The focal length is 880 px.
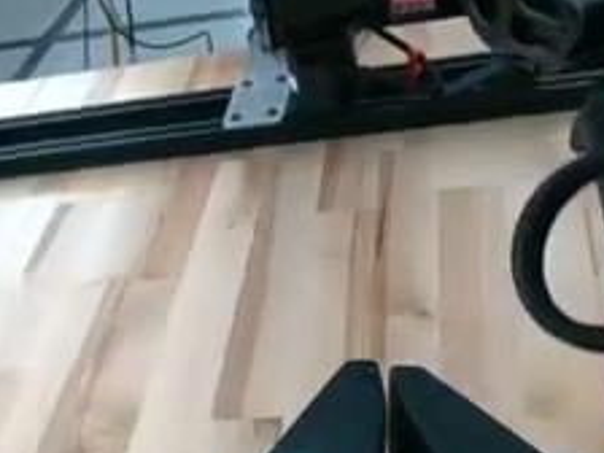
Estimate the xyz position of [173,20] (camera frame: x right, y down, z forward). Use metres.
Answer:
(-0.458, -0.735, 3.141)

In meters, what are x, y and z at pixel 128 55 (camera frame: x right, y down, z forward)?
(-0.261, -0.256, 1.318)

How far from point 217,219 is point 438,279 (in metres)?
0.183

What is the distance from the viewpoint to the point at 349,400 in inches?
3.59

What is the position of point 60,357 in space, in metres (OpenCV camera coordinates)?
(-0.157, 0.085, 0.566)

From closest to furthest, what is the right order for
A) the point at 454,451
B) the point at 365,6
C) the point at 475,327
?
the point at 454,451
the point at 475,327
the point at 365,6

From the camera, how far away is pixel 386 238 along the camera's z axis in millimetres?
592

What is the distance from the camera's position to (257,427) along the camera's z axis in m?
0.484

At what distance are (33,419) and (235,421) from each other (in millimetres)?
130

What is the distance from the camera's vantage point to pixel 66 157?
750 mm

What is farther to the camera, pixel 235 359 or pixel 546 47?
pixel 235 359

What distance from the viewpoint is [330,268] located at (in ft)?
1.899

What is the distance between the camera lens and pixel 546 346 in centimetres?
48.7

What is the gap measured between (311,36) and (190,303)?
0.222 metres

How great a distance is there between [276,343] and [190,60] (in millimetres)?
404

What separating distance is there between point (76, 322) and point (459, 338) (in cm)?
25.8

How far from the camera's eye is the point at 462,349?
1.634 feet

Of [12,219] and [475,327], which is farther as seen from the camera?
[12,219]

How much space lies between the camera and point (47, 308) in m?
0.608

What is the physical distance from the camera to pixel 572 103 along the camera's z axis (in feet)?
2.170

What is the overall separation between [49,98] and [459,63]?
1.299ft

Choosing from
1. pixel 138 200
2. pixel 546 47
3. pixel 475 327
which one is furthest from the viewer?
pixel 138 200

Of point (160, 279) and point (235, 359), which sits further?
point (160, 279)
